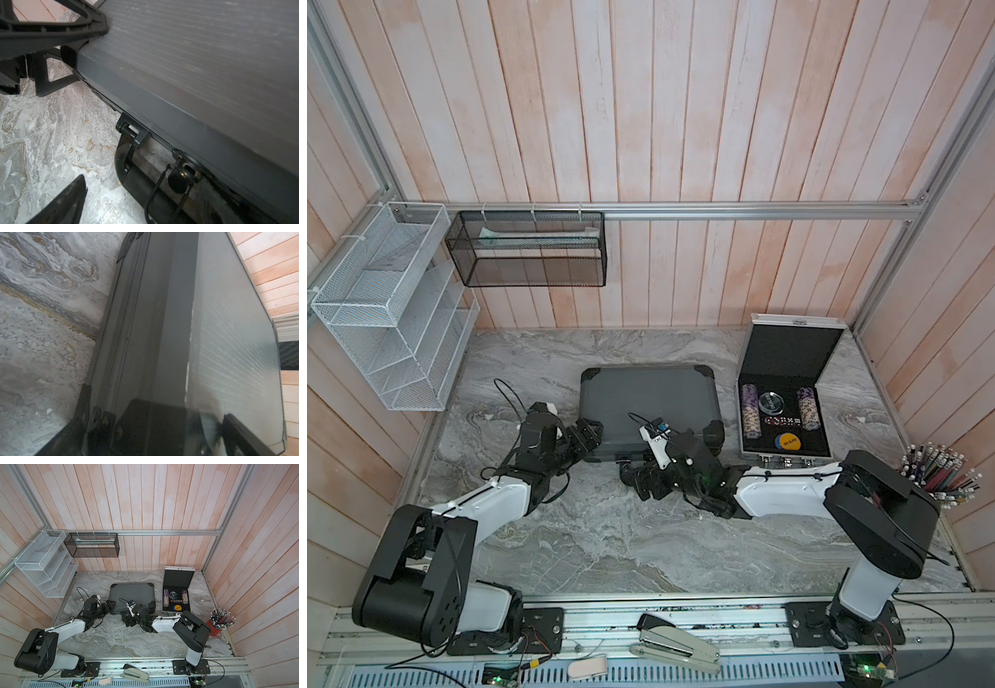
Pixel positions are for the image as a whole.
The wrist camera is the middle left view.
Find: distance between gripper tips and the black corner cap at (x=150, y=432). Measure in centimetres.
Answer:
2.9 cm away.
